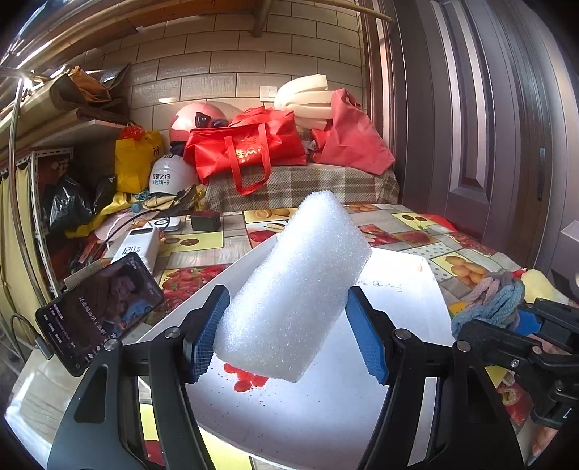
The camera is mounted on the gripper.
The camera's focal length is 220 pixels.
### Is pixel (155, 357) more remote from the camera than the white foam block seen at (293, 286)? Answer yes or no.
no

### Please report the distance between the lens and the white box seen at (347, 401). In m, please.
0.136 m

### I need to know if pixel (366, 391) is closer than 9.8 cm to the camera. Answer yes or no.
no

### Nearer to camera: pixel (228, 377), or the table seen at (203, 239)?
pixel (228, 377)

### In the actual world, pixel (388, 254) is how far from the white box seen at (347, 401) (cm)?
23.6 cm

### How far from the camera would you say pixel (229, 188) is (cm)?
71.5 cm

